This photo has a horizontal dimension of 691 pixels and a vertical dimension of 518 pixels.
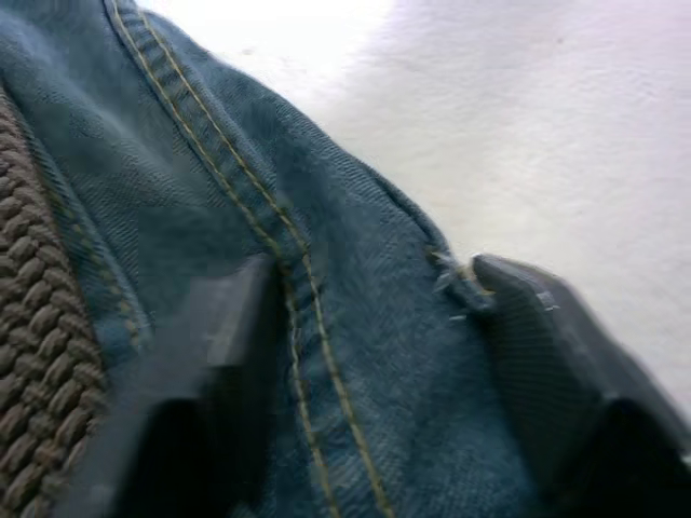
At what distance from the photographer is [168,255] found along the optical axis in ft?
0.320

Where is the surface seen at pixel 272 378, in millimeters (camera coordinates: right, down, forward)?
(-13, 21, 74)

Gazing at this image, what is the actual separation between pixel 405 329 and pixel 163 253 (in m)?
0.058

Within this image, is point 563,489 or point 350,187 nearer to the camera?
point 563,489

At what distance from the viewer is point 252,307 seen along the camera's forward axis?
6.8 cm

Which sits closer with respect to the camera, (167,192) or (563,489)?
(563,489)

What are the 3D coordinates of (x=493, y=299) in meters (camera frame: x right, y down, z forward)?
(0.028, 0.008, 0.081)

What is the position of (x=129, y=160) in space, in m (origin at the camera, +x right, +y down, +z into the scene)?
(-0.055, -0.025, 0.108)

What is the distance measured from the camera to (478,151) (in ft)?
0.386

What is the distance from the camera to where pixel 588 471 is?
2.38 inches

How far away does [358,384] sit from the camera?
79 millimetres

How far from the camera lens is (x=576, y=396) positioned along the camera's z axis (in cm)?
6.0

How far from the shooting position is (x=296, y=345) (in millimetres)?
84

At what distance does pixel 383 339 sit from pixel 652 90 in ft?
0.369

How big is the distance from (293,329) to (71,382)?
40mm

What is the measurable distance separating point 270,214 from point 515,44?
101 millimetres

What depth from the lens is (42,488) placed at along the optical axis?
2.51 inches

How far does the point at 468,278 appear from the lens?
3.40 inches

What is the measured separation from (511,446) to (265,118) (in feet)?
0.311
